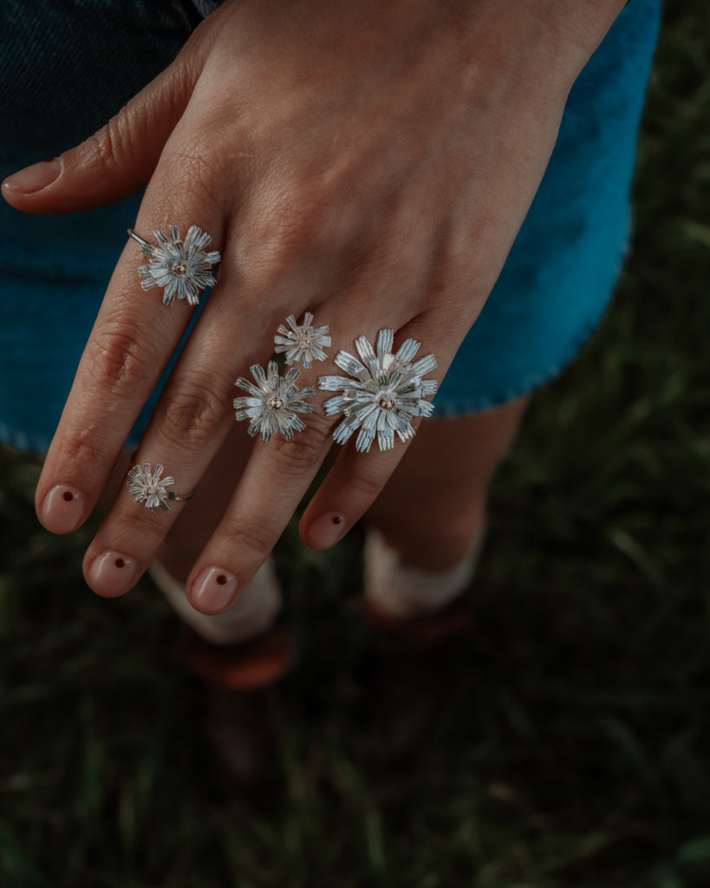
Operator: The white sock at 237,616 nearer to the lens than the brown leather boot at 407,677? (Y/N)
Robot: Y.
Operator: The surface at 415,78 nearer to the lens than the shoe at 238,708? (Y/N)
Robot: Y.
Operator: The surface at 336,140 nearer to the lens than the surface at 607,81? (Y/N)
Robot: Y.
Operator: How far is it from the shoe at 238,708 over to the white sock at 237,616? No need to be exact.
Robot: 25 cm.
